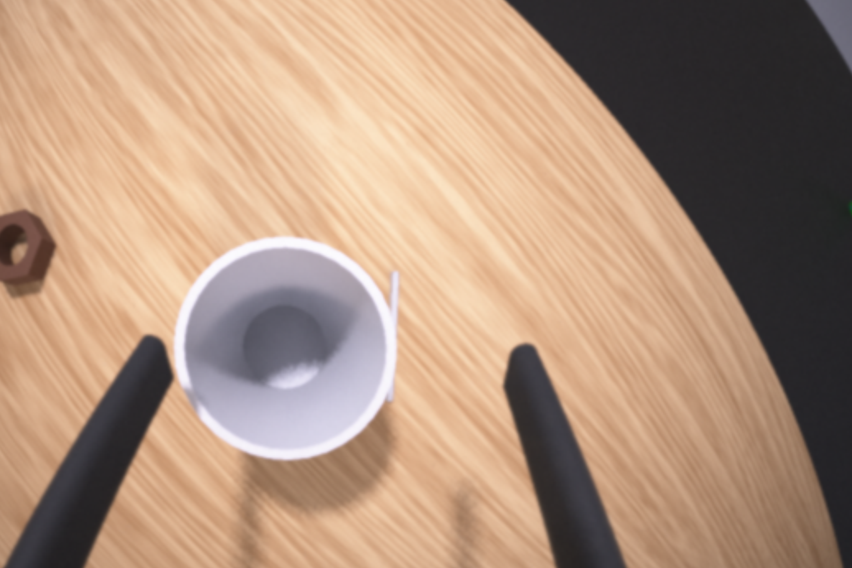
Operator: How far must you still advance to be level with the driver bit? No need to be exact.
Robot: 0.13m
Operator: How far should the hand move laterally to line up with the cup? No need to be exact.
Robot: left by 0.04m
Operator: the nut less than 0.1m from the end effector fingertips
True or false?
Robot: false
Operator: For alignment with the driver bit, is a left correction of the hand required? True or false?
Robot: false
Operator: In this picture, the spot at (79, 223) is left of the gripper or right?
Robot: left
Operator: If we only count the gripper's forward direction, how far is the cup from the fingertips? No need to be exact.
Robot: 0.11m
